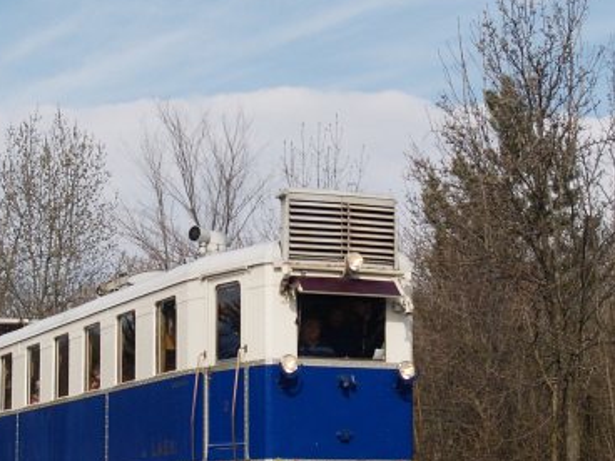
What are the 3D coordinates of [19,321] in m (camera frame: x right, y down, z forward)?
(-4.93, 1.56, 24.27)

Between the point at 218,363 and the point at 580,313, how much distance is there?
4.72m

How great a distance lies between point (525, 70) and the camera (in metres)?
17.0

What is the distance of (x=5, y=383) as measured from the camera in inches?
821

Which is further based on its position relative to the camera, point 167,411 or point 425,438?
point 425,438

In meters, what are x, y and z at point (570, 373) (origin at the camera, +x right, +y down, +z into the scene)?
(3.07, 1.67, 16.60)

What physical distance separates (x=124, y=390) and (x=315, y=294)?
122 inches

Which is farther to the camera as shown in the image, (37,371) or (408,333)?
(37,371)

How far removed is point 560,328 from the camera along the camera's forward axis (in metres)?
16.8

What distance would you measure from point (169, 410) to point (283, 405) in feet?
5.71

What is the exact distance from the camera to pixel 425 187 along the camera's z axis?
2142cm

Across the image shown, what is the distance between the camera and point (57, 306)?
39.6 meters

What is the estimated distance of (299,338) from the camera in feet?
46.6

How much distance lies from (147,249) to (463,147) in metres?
19.6

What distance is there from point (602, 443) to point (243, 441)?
20.8 feet

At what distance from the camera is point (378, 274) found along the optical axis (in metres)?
14.5

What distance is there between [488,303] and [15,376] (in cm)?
680

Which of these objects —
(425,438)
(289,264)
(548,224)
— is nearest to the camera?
(289,264)

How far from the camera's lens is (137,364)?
16.0 metres

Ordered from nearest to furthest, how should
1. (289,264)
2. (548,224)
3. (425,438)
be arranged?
(289,264) < (548,224) < (425,438)

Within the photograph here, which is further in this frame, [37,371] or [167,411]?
[37,371]

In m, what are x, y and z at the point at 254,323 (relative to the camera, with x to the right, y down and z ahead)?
(-0.52, 0.92, 14.12)

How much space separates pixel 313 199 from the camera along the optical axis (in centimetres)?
1454
